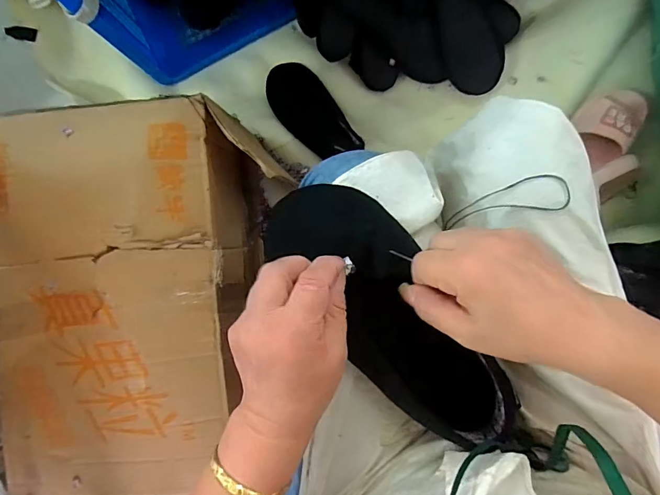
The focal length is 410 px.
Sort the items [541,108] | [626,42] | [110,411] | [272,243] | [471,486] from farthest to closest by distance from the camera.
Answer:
1. [626,42]
2. [110,411]
3. [541,108]
4. [272,243]
5. [471,486]

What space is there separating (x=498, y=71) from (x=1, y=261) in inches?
32.55

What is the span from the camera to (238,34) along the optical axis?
2.661 ft

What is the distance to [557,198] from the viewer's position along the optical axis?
34.7 centimetres

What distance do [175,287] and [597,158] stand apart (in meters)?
0.73

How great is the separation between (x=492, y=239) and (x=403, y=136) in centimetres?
55.3

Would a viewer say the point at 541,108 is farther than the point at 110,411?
No

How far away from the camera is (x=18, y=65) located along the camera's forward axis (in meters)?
0.85

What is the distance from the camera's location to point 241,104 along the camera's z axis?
803 millimetres

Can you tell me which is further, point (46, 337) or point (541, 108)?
point (46, 337)

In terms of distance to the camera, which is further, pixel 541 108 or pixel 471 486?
pixel 541 108

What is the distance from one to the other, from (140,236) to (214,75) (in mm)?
447

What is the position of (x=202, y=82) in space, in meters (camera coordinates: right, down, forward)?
(-0.256, -0.330, 0.827)

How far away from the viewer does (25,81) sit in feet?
2.79

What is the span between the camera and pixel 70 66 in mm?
844

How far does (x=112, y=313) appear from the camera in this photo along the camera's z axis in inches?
20.69

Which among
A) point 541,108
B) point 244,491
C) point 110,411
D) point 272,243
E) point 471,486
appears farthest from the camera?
point 110,411

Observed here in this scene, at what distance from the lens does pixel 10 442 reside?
55.2 cm

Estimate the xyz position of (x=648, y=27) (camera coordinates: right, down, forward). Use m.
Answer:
(0.580, -0.400, 0.749)

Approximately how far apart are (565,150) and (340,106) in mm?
507

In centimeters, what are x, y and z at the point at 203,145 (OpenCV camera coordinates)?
(-16.9, -13.6, 54.9)

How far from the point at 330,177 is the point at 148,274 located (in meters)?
0.30

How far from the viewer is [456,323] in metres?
0.27
